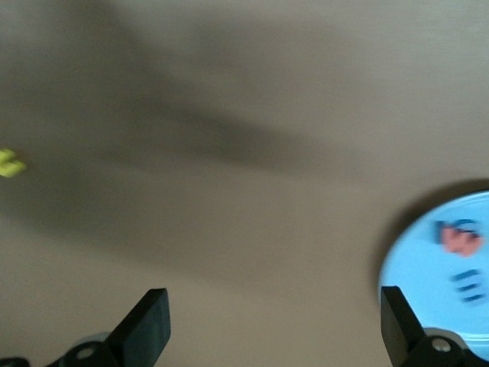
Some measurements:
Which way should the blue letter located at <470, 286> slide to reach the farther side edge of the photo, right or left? left
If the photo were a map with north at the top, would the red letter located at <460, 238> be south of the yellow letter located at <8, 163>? yes
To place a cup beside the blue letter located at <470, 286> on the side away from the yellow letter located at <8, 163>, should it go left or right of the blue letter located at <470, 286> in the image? right
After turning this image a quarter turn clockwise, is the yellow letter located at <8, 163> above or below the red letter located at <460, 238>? above
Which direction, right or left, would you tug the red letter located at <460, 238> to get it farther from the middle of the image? right
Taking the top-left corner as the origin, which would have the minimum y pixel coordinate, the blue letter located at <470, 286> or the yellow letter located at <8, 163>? the yellow letter
